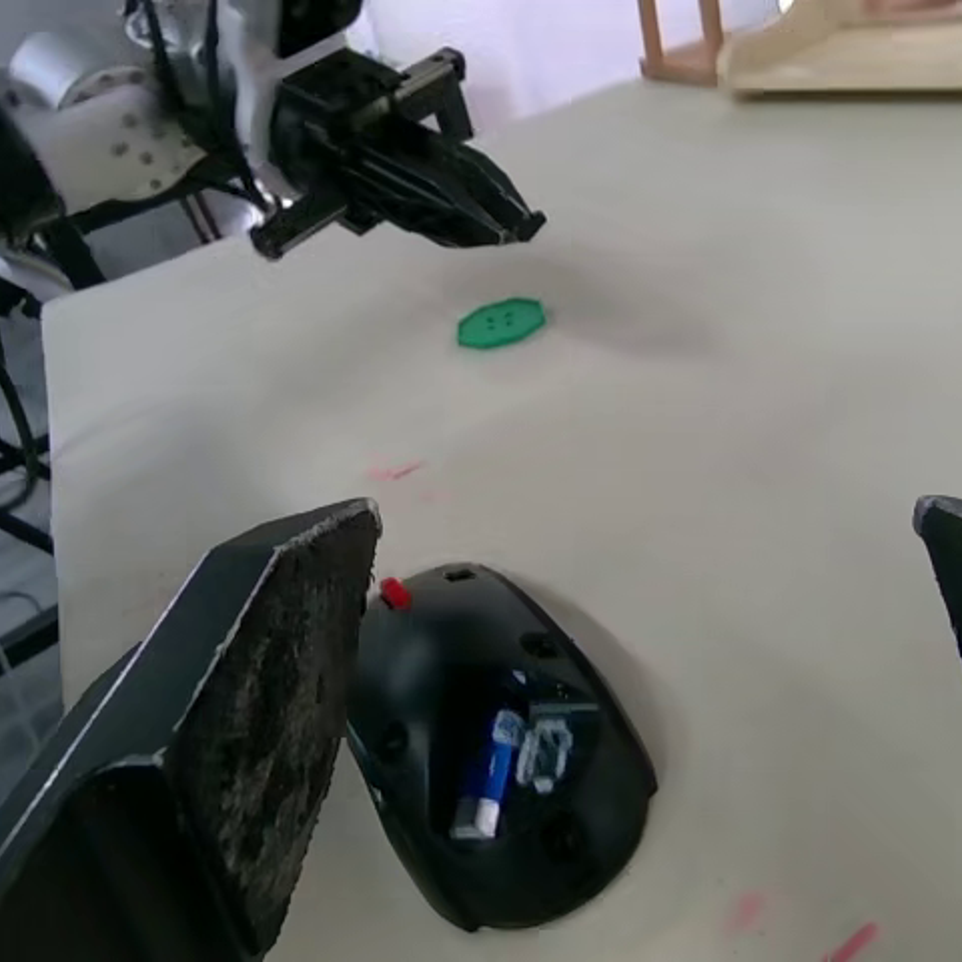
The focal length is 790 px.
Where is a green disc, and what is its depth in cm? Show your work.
Position in the image: (498, 325)
Opposite edges: (458, 334), (543, 313)
Apparent span = √((543 - 458)² + (334 - 313)²) = 88 px
Actual span ≈ 4.5 cm
Depth = focal length × actual span / apparent span = 790 × 4.5 / 88 = 40.4 cm
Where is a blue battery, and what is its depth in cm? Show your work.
Position in the image: (479, 806)
Opposite edges: (471, 838), (508, 709)
Apparent span = √((508 - 471)² + (838 - 709)²) = 134 px
Actual span ≈ 2.8 cm
Depth = focal length × actual span / apparent span = 790 × 2.8 / 134 = 16.5 cm
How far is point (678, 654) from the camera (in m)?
0.216
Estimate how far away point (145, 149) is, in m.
0.327
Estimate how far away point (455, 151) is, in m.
0.295
